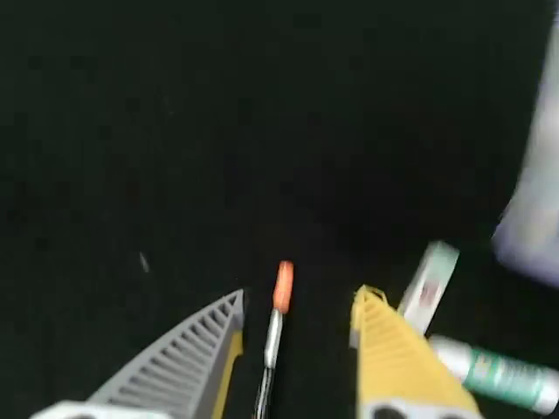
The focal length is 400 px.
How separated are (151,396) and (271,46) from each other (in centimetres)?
26.7

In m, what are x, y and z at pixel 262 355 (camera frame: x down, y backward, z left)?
(0.098, -0.259, 0.005)

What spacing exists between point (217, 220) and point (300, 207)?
0.191 ft

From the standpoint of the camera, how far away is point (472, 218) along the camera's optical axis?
28.6 centimetres

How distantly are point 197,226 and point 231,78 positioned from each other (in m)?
0.110

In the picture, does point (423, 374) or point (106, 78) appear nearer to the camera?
point (423, 374)

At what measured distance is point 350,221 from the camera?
0.913ft

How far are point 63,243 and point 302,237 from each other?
0.157 m

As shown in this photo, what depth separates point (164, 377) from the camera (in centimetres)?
8.5

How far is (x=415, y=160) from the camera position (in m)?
0.290

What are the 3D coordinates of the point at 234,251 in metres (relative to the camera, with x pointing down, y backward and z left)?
(0.032, -0.267, 0.024)

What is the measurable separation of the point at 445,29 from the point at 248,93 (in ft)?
0.539

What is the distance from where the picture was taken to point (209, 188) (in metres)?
0.273

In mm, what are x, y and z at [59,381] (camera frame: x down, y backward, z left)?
(109, -246, 130)

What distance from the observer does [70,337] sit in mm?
250

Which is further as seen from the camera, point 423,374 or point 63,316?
point 63,316

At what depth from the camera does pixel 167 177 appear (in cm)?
27.1

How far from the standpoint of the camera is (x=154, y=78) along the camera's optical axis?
0.926ft

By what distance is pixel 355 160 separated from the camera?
0.286m

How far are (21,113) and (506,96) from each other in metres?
0.351

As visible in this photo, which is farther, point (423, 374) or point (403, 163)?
point (403, 163)
